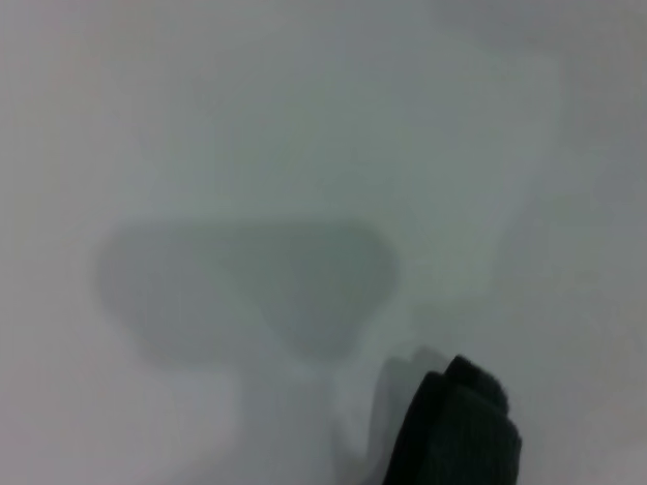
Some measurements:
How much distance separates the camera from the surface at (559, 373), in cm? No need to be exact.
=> 22 cm.
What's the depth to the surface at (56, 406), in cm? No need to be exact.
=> 21 cm.
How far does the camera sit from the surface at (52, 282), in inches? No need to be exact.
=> 9 in.
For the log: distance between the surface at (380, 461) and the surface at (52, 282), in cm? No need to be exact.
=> 13 cm.
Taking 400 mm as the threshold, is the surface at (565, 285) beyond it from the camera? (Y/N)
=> N.
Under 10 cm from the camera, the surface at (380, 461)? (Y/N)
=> N.
